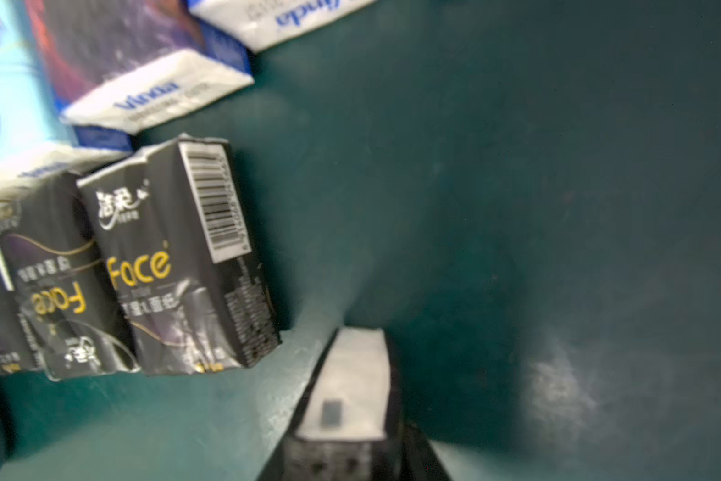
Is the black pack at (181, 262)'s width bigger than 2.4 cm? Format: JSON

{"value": true}

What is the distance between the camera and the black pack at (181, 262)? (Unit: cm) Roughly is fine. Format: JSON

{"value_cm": 9}

